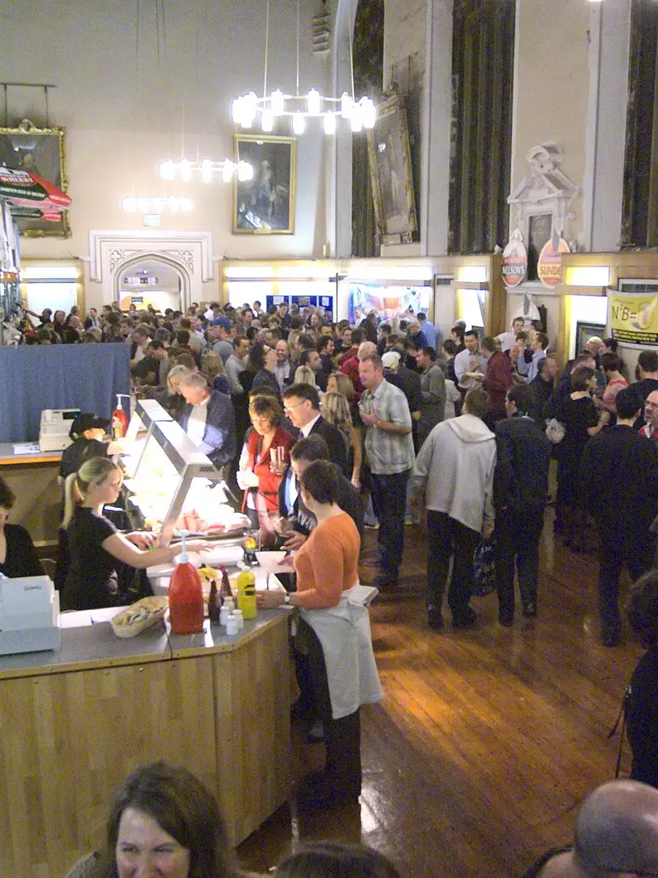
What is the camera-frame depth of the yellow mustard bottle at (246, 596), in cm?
383.8
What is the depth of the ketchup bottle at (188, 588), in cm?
366.8
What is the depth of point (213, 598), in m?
3.832
